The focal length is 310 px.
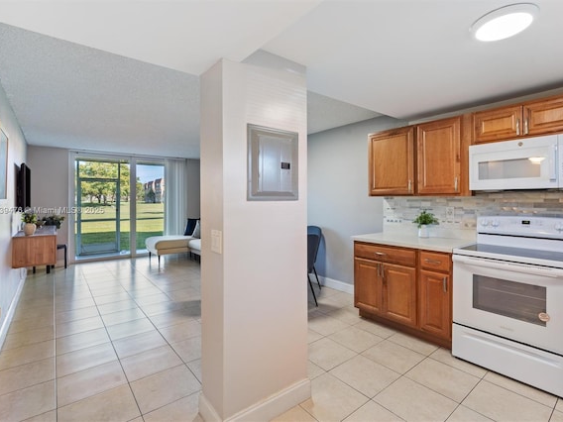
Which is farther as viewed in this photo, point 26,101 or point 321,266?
point 321,266

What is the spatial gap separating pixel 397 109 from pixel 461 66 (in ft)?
3.19

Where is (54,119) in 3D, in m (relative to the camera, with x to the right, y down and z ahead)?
(-2.93, -1.18, 4.08)

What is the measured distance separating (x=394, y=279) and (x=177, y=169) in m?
6.12

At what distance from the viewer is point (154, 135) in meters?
4.99

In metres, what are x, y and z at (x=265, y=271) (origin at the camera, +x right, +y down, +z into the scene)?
(-0.10, 0.37, 1.85)

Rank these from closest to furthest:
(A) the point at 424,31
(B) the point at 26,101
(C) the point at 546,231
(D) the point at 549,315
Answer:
(A) the point at 424,31 < (D) the point at 549,315 < (C) the point at 546,231 < (B) the point at 26,101

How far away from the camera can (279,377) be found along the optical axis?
192 cm

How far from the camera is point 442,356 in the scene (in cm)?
251

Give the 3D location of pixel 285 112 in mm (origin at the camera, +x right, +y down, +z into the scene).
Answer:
(32, -623, 1934)

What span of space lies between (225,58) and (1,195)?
8.55 feet

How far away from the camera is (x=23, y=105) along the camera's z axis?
3.52 metres

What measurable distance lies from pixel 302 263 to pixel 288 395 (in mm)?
834

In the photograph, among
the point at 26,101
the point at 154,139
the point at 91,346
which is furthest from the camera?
the point at 154,139

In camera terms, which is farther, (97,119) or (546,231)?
(97,119)

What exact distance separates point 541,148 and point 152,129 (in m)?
4.59

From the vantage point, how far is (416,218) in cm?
335

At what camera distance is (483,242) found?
2.77 m

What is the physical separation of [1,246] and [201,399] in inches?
105

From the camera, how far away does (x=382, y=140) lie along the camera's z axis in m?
3.31

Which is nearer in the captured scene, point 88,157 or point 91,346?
point 91,346

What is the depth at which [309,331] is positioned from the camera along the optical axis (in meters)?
3.06

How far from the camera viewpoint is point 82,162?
662 cm
